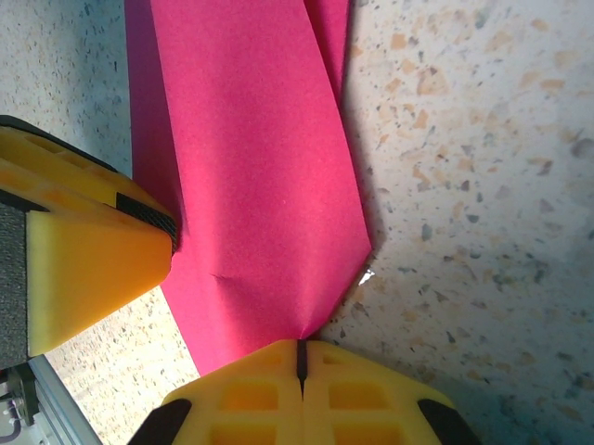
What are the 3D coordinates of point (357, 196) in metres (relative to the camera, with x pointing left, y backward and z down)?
(-0.012, -0.076, -0.006)

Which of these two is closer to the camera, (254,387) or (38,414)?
(254,387)

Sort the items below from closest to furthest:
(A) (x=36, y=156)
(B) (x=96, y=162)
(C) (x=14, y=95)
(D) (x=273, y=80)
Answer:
(D) (x=273, y=80) < (A) (x=36, y=156) < (B) (x=96, y=162) < (C) (x=14, y=95)

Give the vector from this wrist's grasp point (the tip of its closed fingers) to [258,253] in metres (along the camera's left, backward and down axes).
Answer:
(0.012, -0.001, -0.028)

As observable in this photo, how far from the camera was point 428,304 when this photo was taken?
0.07 metres

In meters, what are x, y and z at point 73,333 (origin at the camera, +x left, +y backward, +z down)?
(0.055, -0.088, 0.026)

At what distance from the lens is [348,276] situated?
8.1 centimetres

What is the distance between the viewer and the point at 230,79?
0.286 ft

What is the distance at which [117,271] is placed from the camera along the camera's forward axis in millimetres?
93

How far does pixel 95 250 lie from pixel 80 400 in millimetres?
236

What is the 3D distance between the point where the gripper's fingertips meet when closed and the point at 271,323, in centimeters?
1.3

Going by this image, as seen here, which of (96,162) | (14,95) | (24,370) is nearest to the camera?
(96,162)

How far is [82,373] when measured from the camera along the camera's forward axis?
0.24m

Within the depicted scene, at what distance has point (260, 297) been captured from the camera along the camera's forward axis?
0.322 feet

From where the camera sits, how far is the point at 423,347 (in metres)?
0.07

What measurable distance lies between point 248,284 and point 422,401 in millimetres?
54

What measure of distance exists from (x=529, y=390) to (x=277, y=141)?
0.07m

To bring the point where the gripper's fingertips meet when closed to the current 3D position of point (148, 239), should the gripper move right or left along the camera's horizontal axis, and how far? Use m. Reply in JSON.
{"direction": "left", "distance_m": 0.042}

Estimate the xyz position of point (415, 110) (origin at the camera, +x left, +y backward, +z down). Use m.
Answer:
(-0.021, -0.066, -0.021)

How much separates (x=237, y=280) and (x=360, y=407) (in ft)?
0.15

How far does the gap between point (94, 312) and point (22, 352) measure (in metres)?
0.02

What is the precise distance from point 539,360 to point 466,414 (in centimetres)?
1.9

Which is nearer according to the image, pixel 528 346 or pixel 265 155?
pixel 528 346

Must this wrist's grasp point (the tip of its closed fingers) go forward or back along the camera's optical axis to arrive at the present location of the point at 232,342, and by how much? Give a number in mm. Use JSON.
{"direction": "forward", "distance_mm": 17}

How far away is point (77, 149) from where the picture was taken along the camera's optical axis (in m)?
0.13

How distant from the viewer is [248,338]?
4.15 inches

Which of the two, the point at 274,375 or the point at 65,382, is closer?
the point at 274,375
